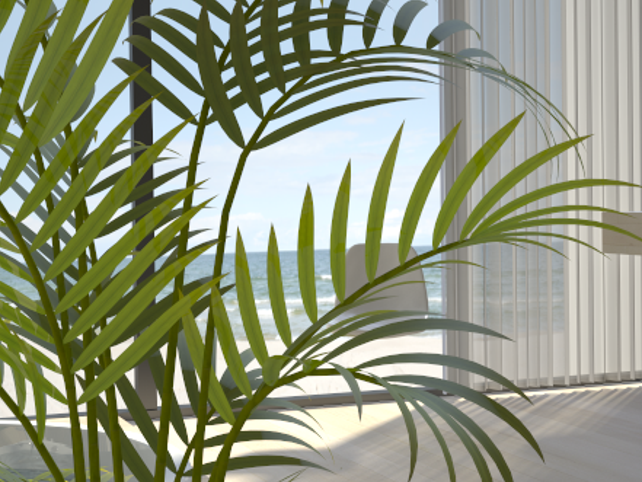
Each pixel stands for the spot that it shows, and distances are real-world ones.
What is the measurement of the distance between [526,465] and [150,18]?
9.80 feet

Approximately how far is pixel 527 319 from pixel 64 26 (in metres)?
4.57

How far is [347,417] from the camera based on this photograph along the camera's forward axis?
16.5 ft

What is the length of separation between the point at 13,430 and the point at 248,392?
295cm

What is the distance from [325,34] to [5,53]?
3.81 m

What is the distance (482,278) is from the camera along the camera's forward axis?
5.41m

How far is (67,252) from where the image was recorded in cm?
106

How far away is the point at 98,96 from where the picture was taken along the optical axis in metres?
15.1

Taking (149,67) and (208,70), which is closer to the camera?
(208,70)

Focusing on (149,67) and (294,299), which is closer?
(149,67)

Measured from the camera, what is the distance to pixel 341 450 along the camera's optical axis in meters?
4.38

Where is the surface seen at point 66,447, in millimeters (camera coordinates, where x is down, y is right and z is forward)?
(639, -789, 3986)

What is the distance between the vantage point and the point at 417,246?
15.8 meters

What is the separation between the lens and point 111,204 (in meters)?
1.05

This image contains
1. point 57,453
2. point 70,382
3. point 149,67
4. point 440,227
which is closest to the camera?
point 70,382

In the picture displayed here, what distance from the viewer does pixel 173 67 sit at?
1.34m

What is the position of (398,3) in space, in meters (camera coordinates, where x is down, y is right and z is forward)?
(-2.90, 0.94, 15.70)

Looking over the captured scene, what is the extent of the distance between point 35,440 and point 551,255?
449 cm

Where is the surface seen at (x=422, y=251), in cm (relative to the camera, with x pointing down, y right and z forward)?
(12, 125, 1583)

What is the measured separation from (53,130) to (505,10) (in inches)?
178

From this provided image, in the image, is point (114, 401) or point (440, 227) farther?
point (114, 401)

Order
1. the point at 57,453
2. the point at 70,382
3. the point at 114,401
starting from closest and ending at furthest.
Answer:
the point at 70,382 → the point at 114,401 → the point at 57,453

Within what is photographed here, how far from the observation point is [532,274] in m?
5.52
